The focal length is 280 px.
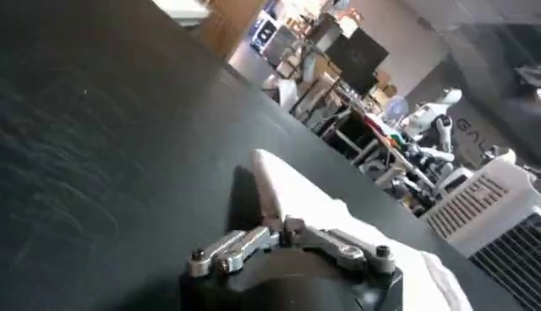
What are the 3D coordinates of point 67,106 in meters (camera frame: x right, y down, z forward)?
(-0.140, -0.034, 0.192)

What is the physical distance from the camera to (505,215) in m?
1.232

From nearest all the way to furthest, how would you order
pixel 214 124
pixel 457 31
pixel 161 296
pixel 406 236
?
pixel 161 296
pixel 214 124
pixel 406 236
pixel 457 31

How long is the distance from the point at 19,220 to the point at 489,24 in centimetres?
770.9

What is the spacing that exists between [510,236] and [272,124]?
139.2cm

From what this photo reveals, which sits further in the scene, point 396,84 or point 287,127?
point 396,84

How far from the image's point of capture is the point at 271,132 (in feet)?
1.434

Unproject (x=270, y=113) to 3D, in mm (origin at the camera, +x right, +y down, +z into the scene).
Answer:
(3, -75, 500)

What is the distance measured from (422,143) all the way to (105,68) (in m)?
3.318

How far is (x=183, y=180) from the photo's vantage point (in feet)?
0.716

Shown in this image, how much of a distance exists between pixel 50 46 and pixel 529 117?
26.497 ft

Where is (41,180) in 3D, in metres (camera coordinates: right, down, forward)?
(-0.117, 0.013, 0.143)

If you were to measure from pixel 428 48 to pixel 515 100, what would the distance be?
2.099 meters

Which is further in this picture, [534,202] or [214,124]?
[534,202]

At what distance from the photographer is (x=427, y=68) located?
20.503ft

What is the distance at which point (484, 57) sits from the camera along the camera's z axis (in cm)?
587.7

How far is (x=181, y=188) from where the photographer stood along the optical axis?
210 millimetres

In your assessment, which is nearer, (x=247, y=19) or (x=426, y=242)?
(x=426, y=242)

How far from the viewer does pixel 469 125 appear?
20.859 ft

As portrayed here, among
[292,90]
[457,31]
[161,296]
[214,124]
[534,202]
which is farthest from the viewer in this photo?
[457,31]

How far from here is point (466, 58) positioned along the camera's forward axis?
6012 mm

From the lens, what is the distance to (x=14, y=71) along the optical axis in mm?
184

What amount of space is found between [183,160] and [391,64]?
710.8 centimetres
